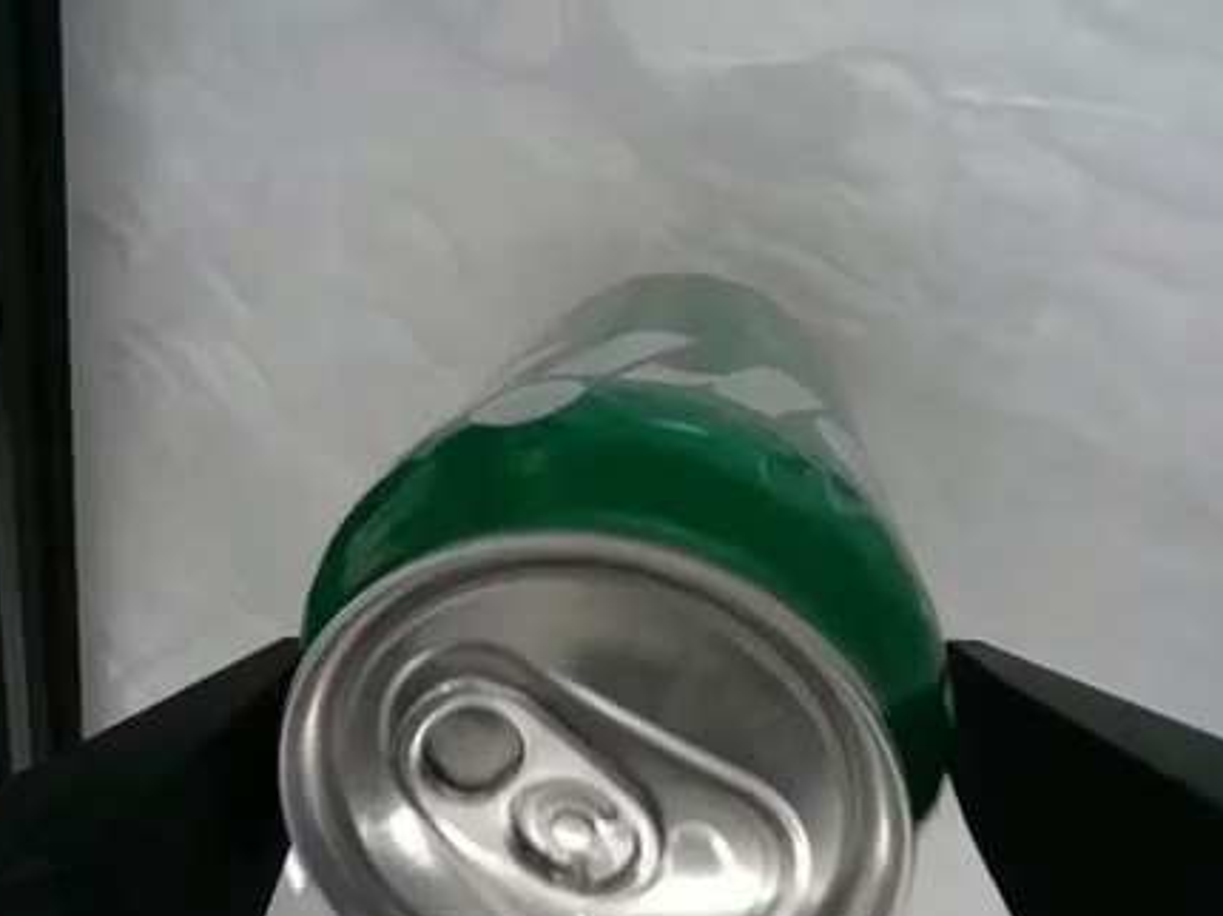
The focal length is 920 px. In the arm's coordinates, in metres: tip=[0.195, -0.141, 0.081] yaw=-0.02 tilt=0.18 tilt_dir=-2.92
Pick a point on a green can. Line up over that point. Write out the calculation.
Green can: pixel (652, 467)
Spot straight below the gripper: (596, 682)
Offset right in the image ~ 0.005 m
Offset up in the image ~ 0.033 m
Image right, in the arm's axes = (cos(yaw), sin(yaw)) = (cos(-0.02), sin(-0.02)) = (1.000, -0.020)
Image up, in the arm's axes = (-sin(yaw), cos(yaw)) = (0.020, 1.000)
Move = offset right * image right + offset up * image up = 0.005 * (1.000, -0.020) + 0.033 * (0.020, 1.000) = (0.006, 0.033) m
Target = tip + move = (0.195, -0.141) + (0.006, 0.033) = (0.201, -0.108) m
Length of the move = sqrt(0.006**2 + 0.033**2) = 0.034 m
Already lined up (within 0.02 m)? 0.034 >= 0.02, so no
